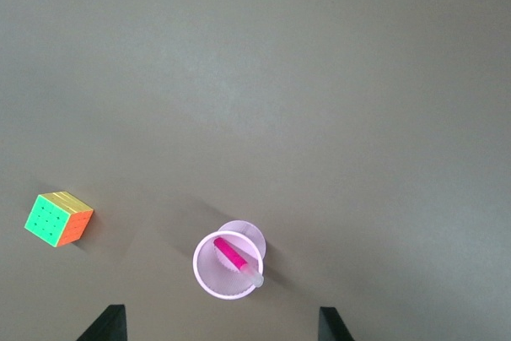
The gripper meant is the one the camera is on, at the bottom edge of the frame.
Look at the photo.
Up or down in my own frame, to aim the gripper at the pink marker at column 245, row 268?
Down

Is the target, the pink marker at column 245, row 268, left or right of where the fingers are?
Right

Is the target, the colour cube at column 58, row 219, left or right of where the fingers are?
Left

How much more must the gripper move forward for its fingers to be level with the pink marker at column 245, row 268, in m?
0.247 m

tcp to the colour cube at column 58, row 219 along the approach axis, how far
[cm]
31.8 cm

